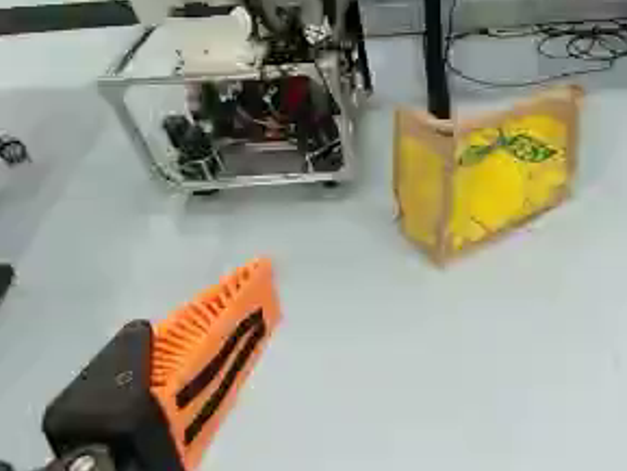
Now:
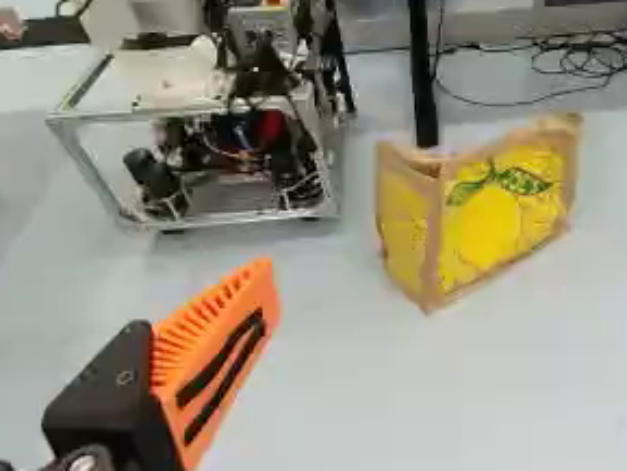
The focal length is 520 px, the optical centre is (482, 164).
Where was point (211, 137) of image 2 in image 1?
[242, 105]
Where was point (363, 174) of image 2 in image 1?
[380, 141]
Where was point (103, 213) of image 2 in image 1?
[141, 173]
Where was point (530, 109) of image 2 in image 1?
[537, 87]
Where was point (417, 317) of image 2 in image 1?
[430, 273]
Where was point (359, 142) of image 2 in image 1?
[375, 114]
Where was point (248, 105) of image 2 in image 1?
[279, 71]
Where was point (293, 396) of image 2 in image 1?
[318, 335]
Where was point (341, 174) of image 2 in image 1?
[359, 144]
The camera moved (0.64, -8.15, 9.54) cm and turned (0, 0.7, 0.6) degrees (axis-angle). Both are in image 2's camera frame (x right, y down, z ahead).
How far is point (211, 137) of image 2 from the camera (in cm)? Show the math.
In image 1: (242, 105)
Lens distortion: small
Without the rotation = (242, 105) rotated by (0, -0.7, -0.6) degrees = (234, 107)
Disparity in y = 107 - 137 = -30 px
Pixels from centre = 107 - 164 = -57 px
Depth = (focal length · move down - pixels from centre · move ahead) / disparity = (520 · (-8.15) - (-57) · 9.54) / (-30) = (-4238 - (-543.78)) / (-30) = -3694.22 / (-30) = 123.1 cm
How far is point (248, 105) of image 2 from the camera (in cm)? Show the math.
In image 1: (279, 71)
Lens distortion: small
Without the rotation = (279, 71) rotated by (0, -0.7, -0.6) degrees = (271, 73)
Disparity in y = 73 - 105 = -32 px
Pixels from centre = 73 - 164 = -91 px
Depth = (focal length · move down - pixels from centre · move ahead) / disparity = (520 · (-8.15) - (-91) · 9.54) / (-32) = (-4238 - (-868.14)) / (-32) = -3369.86 / (-32) = 105.3 cm
